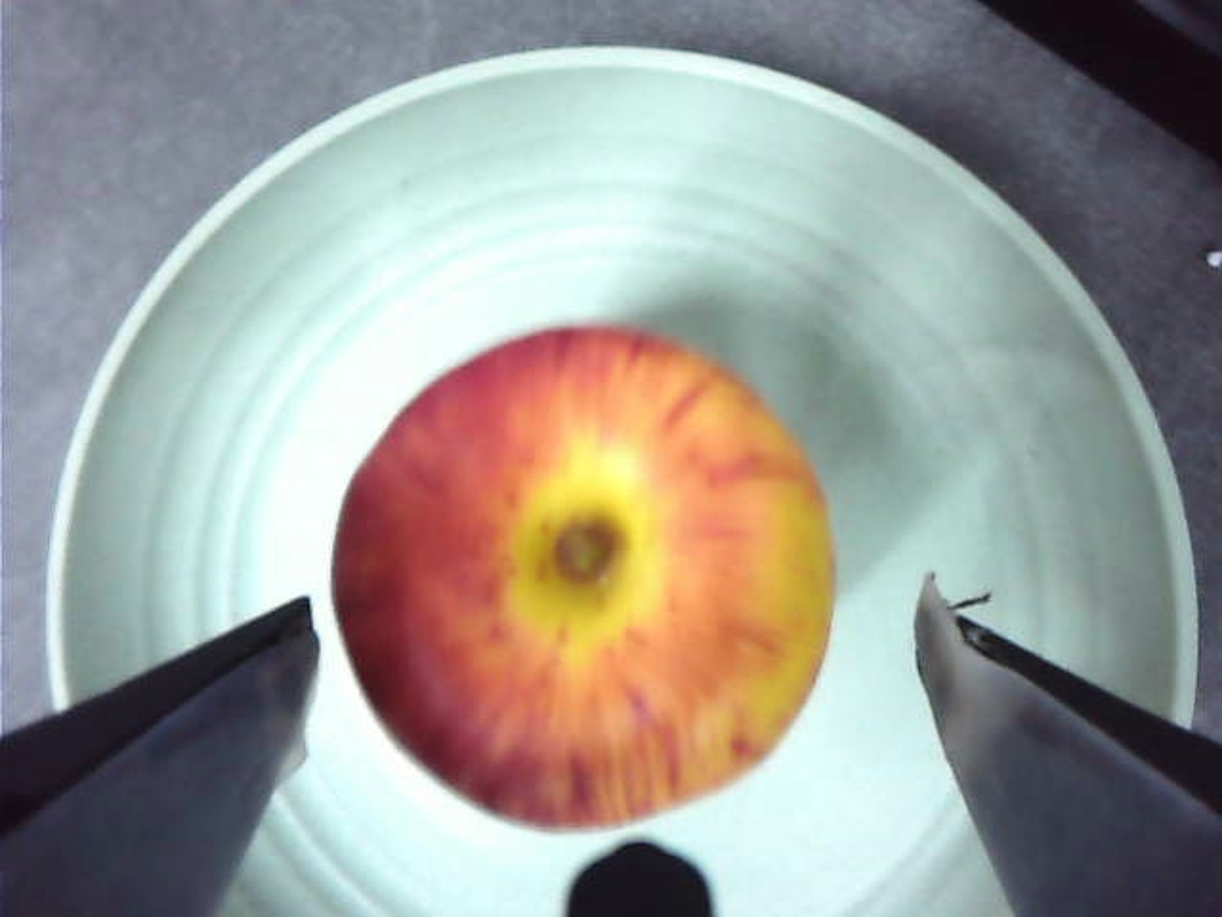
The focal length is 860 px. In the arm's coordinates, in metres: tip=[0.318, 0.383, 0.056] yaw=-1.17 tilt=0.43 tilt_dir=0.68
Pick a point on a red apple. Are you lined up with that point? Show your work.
Red apple: at (583, 575)
Going straight down, the gripper lands at: (625, 622)
Error right in the image ≈ -0.002 m
Error up in the image ≈ 0.010 m
Image right, in the arm's axes = (cos(yaw), sin(yaw)) = (cos(-1.17), sin(-1.17)) = (0.390, -0.921)
Image up, in the arm's axes = (-sin(yaw), cos(yaw)) = (0.921, 0.390)
Move = error right × image right + error up × image up = -0.002 × (0.390, -0.921) + 0.010 × (0.921, 0.390) = (0.008, 0.006) m
Target = tip + move = (0.318, 0.383) + (0.008, 0.006) = (0.326, 0.389) m
Length of the move = √(0.008² + 0.006²) = 0.010 m
Lined up (within 0.02 m)? 0.010 < 0.02, so yes
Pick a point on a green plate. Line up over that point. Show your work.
Green plate: at (575, 191)
Going straight down, the gripper lands at: (625, 622)
Error right in the image ≈ -0.015 m
Error up in the image ≈ 0.079 m
Image right, in the arm's axes = (cos(yaw), sin(yaw)) = (cos(-1.17), sin(-1.17)) = (0.390, -0.921)
Image up, in the arm's axes = (-sin(yaw), cos(yaw)) = (0.921, 0.390)
Move = error right × image right + error up × image up = -0.015 × (0.390, -0.921) + 0.079 × (0.921, 0.390) = (0.067, 0.045) m
Target = tip + move = (0.318, 0.383) + (0.067, 0.045) = (0.385, 0.428) m
Length of the move = √(0.067² + 0.045²) = 0.081 m
Lined up to begin with (within 0.02 m)? 0.081 ≥ 0.02, so no
